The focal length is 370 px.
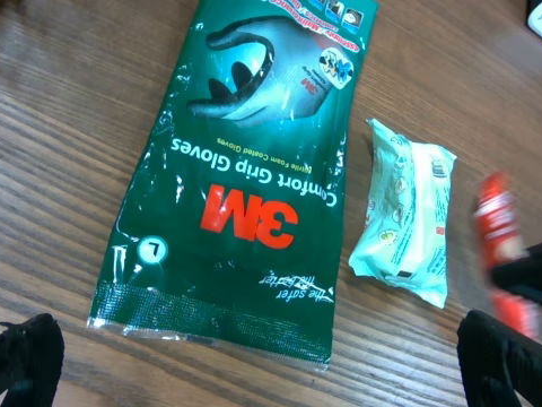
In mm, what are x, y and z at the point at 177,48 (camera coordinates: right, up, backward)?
(-64, 106, -250)

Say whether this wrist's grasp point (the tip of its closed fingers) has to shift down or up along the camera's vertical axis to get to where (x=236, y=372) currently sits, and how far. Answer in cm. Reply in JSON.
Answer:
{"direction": "down", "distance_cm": 6.5}

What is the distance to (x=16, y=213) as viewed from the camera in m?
0.191

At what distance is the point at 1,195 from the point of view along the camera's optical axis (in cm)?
19.0

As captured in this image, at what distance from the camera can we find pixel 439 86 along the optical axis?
347 mm

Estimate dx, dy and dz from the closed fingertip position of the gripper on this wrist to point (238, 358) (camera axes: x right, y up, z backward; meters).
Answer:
(-0.017, -0.058, -0.121)

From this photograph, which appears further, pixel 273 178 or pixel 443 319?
pixel 443 319

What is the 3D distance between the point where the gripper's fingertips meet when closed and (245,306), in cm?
12.0

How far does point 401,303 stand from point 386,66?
0.668 feet

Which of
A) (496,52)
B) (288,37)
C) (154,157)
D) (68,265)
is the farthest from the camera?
(496,52)

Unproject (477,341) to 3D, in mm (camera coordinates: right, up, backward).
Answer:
(45, -30, -80)

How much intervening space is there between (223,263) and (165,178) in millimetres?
60

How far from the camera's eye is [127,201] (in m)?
0.205

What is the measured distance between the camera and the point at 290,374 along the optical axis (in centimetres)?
22.6

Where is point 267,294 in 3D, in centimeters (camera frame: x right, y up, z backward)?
(-0.2, -5.4, -21.7)

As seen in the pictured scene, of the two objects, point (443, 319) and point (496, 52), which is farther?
point (496, 52)

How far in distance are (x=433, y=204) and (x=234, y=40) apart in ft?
0.574

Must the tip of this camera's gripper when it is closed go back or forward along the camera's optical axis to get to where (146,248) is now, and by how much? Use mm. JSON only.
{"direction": "forward", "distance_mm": 106}

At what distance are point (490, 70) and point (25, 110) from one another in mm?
422

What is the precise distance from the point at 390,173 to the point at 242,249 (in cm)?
12.0

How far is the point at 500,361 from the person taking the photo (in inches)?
2.82

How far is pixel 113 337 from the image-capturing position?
0.194 meters

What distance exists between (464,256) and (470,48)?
224mm

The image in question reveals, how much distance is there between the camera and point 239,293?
8.36 inches

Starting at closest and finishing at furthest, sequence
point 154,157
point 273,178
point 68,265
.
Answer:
point 68,265, point 154,157, point 273,178

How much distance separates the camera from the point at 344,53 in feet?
0.928

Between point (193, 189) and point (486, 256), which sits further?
point (486, 256)
